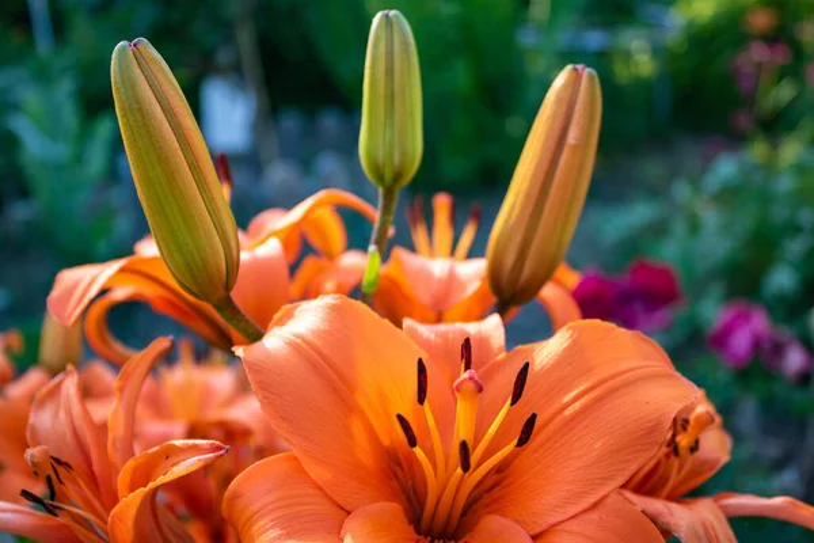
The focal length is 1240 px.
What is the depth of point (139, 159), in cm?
36.8
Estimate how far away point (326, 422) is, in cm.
36.8
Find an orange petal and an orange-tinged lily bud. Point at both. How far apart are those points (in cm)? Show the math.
Orange petal: at (579, 418), depth ~ 37.3 cm
Orange-tinged lily bud: at (175, 174), depth ~ 37.2 cm
Difference across the image ~ 14.1 cm
Depth difference = 37.3 - 37.2 = 0.1 cm
Straight-line distance = sqrt(difference across the image**2 + depth difference**2) = sqrt(14.1**2 + 0.1**2) = 14.1 cm
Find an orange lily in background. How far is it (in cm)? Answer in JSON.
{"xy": [178, 303], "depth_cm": 43.4}
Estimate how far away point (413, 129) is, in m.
0.442
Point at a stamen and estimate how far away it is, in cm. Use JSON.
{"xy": [485, 471], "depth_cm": 37.6}
